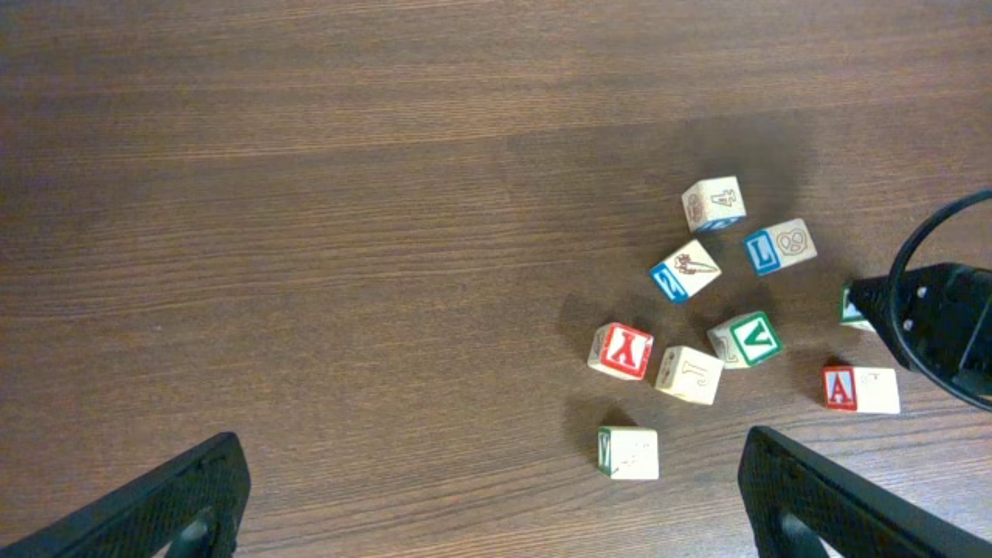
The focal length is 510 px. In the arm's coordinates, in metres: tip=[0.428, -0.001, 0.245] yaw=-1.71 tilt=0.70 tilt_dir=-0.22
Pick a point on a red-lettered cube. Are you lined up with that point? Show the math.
Red-lettered cube: at (622, 343)
Spot straight below the gripper: (469, 418)
Offset right in the picture: about 0.098 m
Offset up in the picture: about 0.049 m
Picture right, in the arm's axes = (cos(yaw), sin(yaw)) = (cos(-1.71), sin(-1.71)) = (-0.139, -0.990)
Picture up, in the arm's axes = (-sin(yaw), cos(yaw)) = (0.990, -0.139)
Move = offset right * picture right + offset up * picture up = 0.098 * (-0.139, -0.990) + 0.049 * (0.990, -0.139) = (0.035, -0.104) m
New position = tip + move = (0.428, -0.001) + (0.035, -0.104) = (0.463, -0.105) m
Length of the move = sqrt(0.035^2 + (-0.104)^2) = 0.110 m
Lined up (within 0.02 m)? 0.110 >= 0.02, so no
